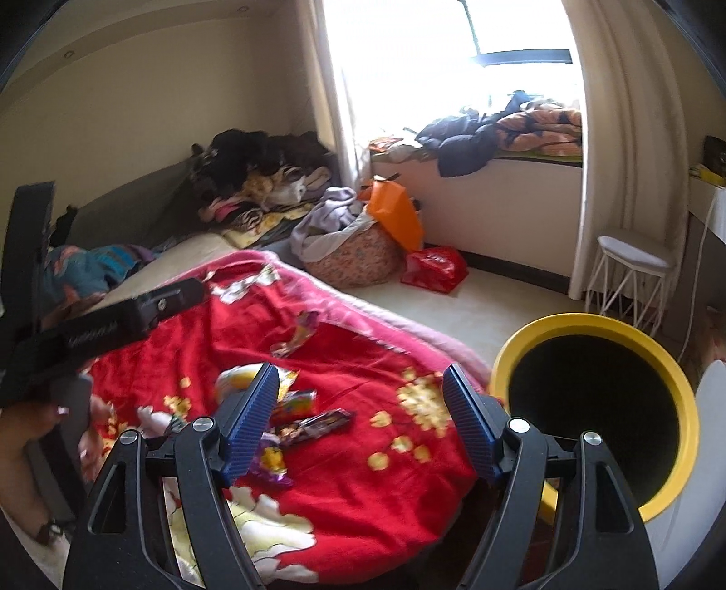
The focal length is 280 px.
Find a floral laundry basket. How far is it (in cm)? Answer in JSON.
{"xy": [369, 257], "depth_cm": 151.1}
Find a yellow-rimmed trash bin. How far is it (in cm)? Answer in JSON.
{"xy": [573, 373], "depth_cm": 27.4}
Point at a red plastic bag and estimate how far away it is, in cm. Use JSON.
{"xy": [439, 269], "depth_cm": 141.0}
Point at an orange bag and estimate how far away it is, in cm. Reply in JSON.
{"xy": [391, 208], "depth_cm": 144.6}
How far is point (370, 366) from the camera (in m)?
0.313
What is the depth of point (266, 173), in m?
1.558
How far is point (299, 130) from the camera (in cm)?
219.1
